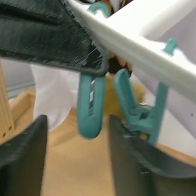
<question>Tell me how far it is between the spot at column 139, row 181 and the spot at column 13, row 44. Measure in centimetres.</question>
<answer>8.1</answer>
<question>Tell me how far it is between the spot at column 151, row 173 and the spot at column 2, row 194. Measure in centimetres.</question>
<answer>4.2</answer>
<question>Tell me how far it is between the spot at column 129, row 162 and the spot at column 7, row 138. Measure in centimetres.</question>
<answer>46.9</answer>
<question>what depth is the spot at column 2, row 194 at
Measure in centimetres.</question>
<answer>6.3</answer>
